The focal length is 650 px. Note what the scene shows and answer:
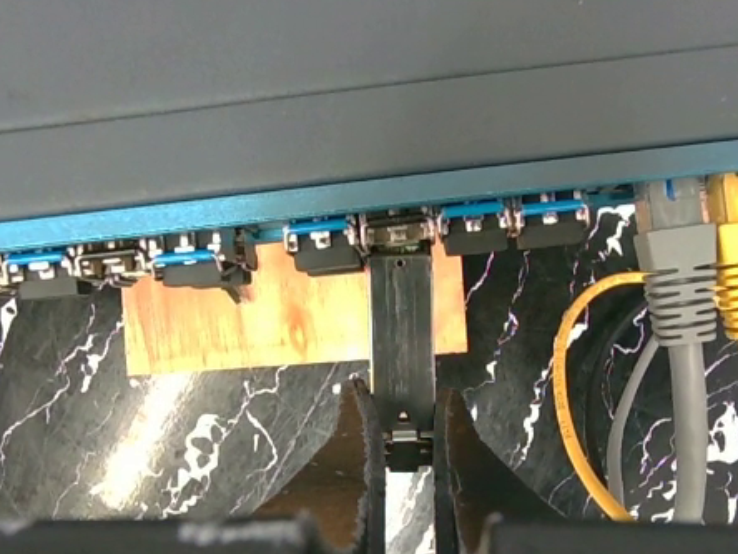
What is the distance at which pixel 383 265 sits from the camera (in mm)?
135

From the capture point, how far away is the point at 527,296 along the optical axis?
0.42 m

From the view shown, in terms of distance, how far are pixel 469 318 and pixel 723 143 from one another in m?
0.32

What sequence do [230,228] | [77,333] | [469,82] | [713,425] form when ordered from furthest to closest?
[77,333] → [713,425] → [230,228] → [469,82]

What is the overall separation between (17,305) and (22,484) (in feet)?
0.40

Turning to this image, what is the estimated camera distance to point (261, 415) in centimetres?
43.5

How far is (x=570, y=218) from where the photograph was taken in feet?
0.40

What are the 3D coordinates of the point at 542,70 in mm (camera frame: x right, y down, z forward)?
(30, -35, 112)

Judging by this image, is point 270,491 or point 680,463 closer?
point 680,463

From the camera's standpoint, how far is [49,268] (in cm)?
13.1

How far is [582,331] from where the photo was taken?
1.378 ft

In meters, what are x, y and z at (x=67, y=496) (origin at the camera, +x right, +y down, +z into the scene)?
(-0.202, 0.148, 0.444)

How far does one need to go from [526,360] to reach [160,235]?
1.093ft

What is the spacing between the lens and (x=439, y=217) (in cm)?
12.0

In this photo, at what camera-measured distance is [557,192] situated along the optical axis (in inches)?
4.74

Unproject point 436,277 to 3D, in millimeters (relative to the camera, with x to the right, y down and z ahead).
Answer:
(44, 0, 418)

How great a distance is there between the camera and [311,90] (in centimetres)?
11.7

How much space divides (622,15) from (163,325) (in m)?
0.37

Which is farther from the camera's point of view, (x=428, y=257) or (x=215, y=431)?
(x=215, y=431)

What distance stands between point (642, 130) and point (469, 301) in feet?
1.05

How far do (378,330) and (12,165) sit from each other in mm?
74

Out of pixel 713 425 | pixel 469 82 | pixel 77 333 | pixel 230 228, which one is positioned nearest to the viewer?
pixel 469 82

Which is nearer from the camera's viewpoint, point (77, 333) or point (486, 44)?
point (486, 44)
